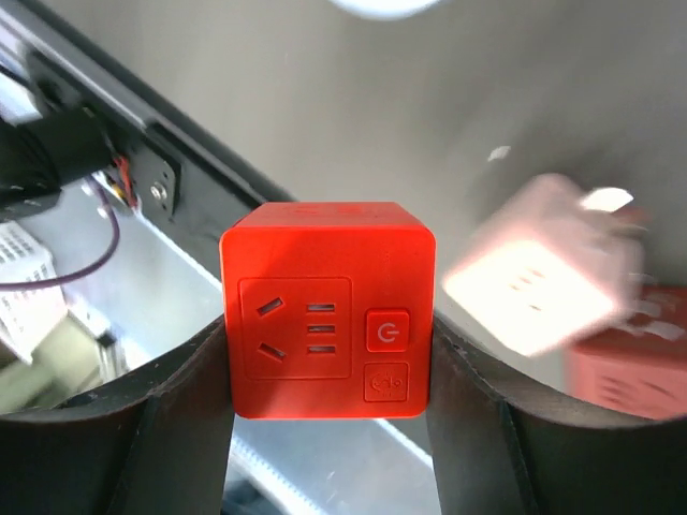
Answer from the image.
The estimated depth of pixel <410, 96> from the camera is 21.9 centimeters.
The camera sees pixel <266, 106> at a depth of 27.6 centimeters.
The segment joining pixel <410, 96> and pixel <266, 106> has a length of 10.4 centimeters.
